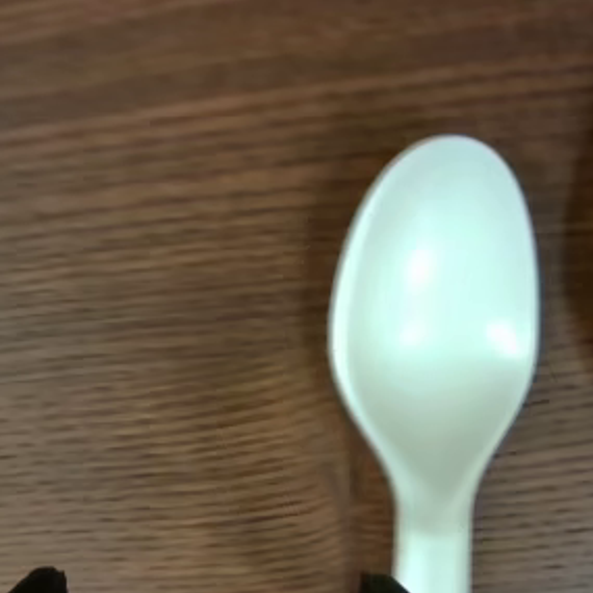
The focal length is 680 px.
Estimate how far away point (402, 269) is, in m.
0.110
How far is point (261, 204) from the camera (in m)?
0.118
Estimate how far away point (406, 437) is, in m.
0.114
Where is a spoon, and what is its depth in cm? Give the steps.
Position in the image: (435, 296)
Opposite edges: (332, 370), (522, 397)
Size in pixels = sqrt((522 - 332)^2 + (397 - 370)^2) = 192 px
True size ≈ 3.1 cm
Distance = focal length * true size / size in pixels = 680 * 3.1 / 192 = 11.0 cm
